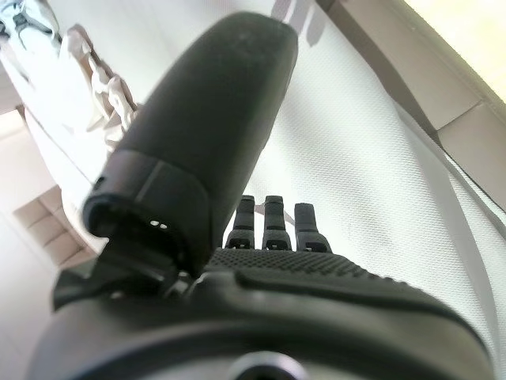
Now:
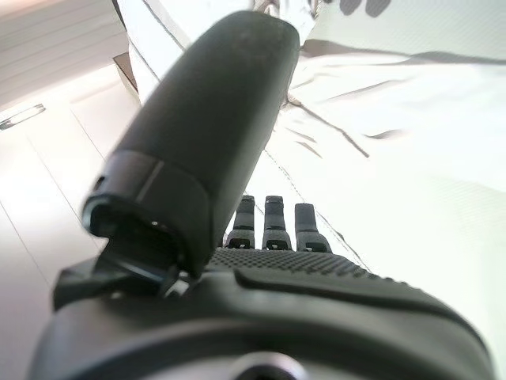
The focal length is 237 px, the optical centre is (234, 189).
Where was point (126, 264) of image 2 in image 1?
on the gripper
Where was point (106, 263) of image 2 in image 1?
on the gripper
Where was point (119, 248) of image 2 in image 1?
on the gripper
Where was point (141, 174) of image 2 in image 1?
on the gripper
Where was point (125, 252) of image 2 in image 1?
on the gripper
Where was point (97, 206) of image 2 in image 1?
on the gripper
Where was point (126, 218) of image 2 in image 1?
on the gripper
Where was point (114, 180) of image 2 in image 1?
on the gripper
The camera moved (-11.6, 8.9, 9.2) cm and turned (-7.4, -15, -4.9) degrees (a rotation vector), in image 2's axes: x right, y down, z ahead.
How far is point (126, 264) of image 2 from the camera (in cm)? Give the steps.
Same point in image 1: it moves with the camera, so can't triangulate
Estimated depth: about 5.0 cm
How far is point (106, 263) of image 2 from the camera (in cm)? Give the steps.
Same point in image 1: it moves with the camera, so can't triangulate
Estimated depth: about 5.1 cm
